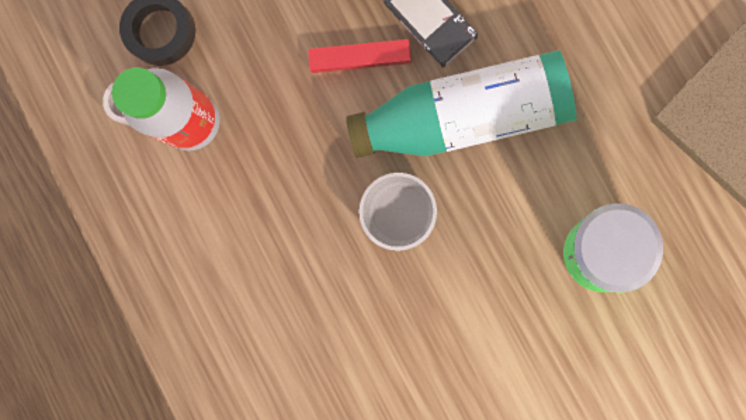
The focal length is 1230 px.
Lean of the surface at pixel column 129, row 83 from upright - 90 deg
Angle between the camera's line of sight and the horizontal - 83 deg
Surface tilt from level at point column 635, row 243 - 0 deg
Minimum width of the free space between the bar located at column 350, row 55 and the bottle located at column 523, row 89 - 22 millimetres
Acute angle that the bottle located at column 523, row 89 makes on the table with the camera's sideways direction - 13 deg
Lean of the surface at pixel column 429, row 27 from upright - 90 deg
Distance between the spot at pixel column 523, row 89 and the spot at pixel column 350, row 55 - 131 millimetres
